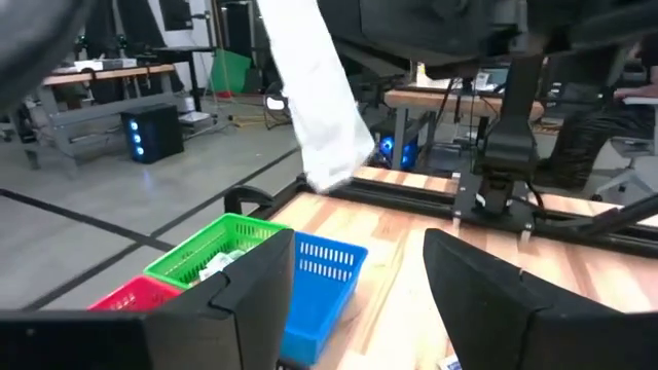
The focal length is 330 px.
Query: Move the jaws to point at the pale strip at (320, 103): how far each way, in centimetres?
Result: left by 1.4; up by 4.4
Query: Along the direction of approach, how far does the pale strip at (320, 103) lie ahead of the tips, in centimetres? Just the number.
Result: 1.6
